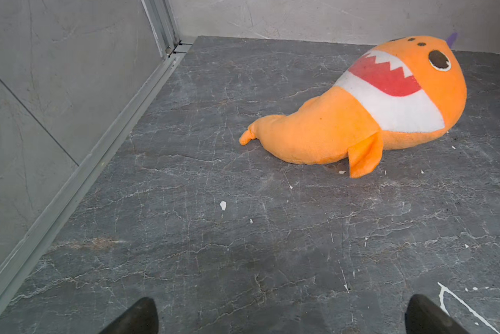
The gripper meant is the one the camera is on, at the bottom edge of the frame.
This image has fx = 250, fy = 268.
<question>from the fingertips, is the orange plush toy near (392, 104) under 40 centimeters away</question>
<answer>Yes.</answer>
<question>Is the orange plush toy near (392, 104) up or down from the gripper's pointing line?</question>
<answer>Up.</answer>
